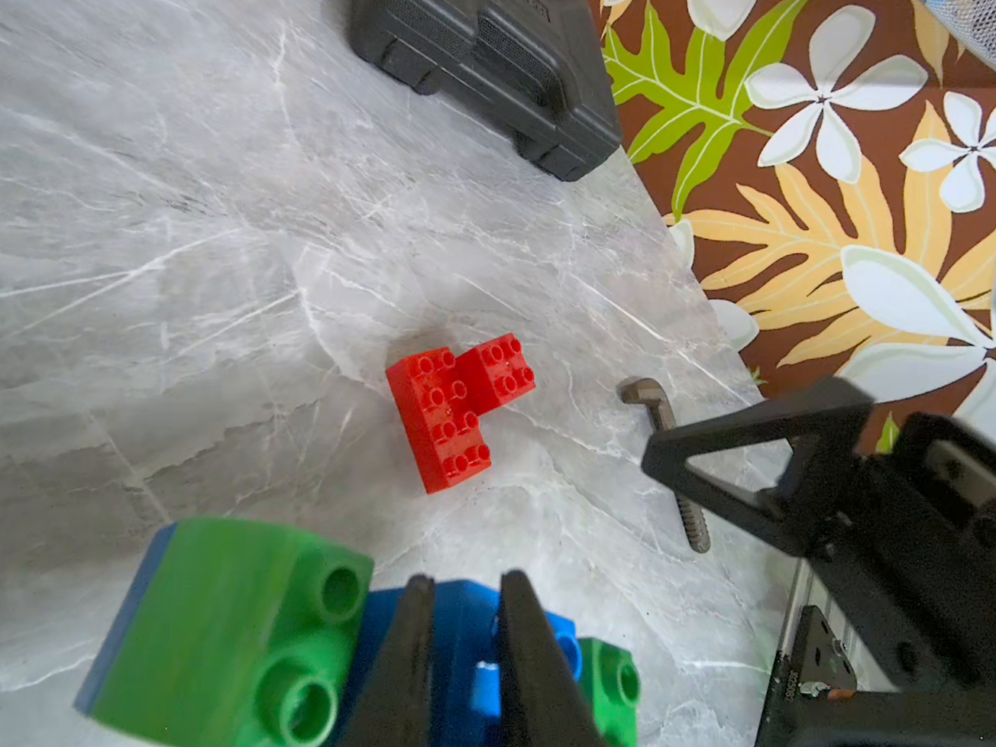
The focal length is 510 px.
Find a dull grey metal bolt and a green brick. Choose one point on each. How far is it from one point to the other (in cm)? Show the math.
Dull grey metal bolt: pixel (641, 393), depth ≈ 40.1 cm
Green brick: pixel (224, 683), depth ≈ 8.1 cm
Gap in the image plane ≈ 17.8 cm
Depth gap = 40.1 - 8.1 = 32.0 cm
Distance = √(gap in the image plane² + depth gap²) = √(17.8² + 32.0²) = 36.6 cm
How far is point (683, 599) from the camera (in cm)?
35.3
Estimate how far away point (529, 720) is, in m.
0.06
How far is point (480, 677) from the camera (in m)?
0.09
